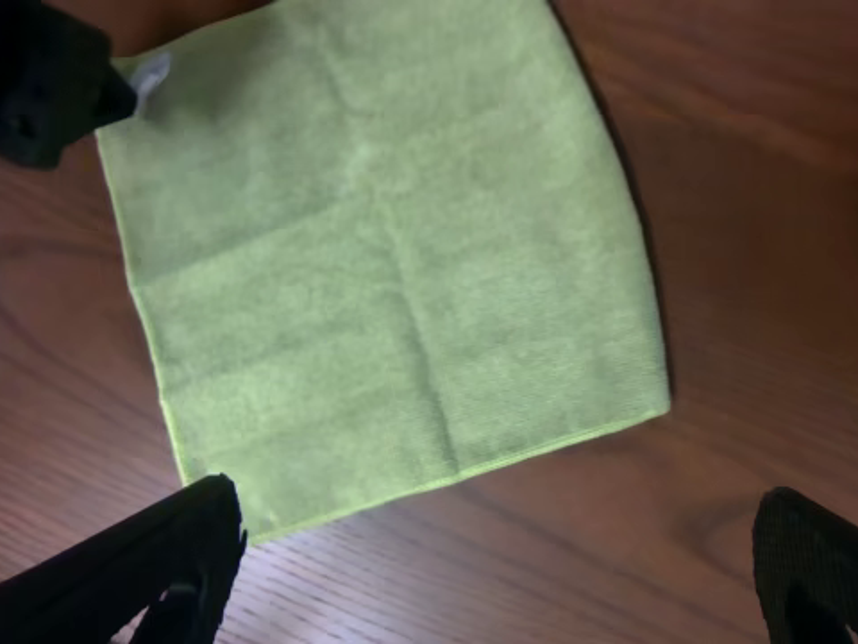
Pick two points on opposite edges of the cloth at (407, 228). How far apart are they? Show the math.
True size ~ 28.8 cm
Opposite edges: (141, 310), (618, 165)
Apparent size = sqrt((618 - 141)**2 + (310 - 165)**2) = 499 px
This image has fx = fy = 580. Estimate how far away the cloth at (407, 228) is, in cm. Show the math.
Depth = focal length * true size / apparent size = 580 * 28.8 / 499 = 33.5 cm
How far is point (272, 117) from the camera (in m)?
0.346
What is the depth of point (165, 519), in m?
0.075
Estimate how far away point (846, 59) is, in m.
0.332
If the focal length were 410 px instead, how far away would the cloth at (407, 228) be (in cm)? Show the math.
Depth = focal length * true size / apparent size = 410 * 28.8 / 499 = 23.7 cm
